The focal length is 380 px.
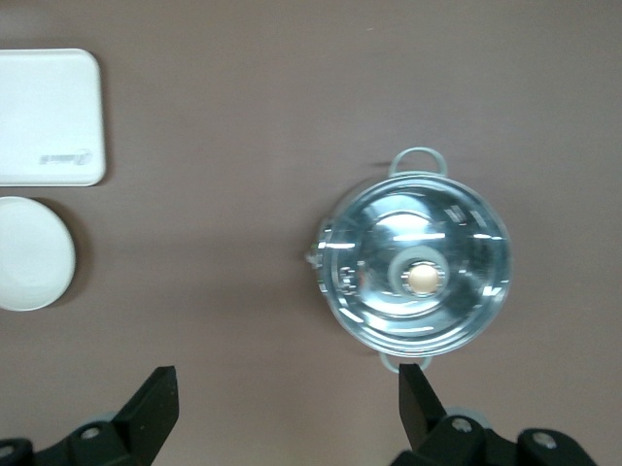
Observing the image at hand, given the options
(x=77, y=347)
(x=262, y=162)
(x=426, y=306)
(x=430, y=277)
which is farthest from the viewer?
(x=77, y=347)

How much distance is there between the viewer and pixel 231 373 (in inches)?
26.30

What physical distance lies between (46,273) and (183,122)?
0.366 metres

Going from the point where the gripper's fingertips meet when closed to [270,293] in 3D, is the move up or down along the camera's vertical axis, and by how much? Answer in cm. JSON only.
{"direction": "down", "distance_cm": 4.2}

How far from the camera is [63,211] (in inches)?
25.60

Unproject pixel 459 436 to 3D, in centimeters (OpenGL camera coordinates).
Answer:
(3.9, -5.4, -9.9)

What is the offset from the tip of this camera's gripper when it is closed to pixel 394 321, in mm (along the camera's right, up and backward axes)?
(131, -70, -396)

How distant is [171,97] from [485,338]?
2.159ft

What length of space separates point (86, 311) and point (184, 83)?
438 mm

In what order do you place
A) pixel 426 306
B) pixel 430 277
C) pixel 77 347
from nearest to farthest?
pixel 430 277
pixel 426 306
pixel 77 347

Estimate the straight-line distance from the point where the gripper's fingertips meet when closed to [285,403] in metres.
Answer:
0.561

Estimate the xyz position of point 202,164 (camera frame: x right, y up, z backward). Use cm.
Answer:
(-18.4, 11.6, -62.4)

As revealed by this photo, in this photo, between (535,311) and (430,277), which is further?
(535,311)

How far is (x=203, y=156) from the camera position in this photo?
622mm

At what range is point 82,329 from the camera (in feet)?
2.229

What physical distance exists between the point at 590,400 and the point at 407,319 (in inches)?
14.46

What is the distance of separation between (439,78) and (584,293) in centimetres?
42.2

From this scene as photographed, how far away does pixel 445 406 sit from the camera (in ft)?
2.132

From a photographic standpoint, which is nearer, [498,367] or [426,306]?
[426,306]

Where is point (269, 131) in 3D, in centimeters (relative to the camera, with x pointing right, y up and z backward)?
(-7.1, 16.7, -61.0)

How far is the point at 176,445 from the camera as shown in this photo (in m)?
0.693

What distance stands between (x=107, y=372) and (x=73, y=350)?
0.074 m

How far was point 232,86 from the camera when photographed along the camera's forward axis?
0.605 metres

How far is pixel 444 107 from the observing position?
58.6 centimetres

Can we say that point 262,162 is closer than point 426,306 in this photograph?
No

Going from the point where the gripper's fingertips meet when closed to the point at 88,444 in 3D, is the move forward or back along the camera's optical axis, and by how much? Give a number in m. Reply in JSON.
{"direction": "back", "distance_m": 0.065}

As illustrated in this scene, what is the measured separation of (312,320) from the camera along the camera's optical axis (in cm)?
64.6
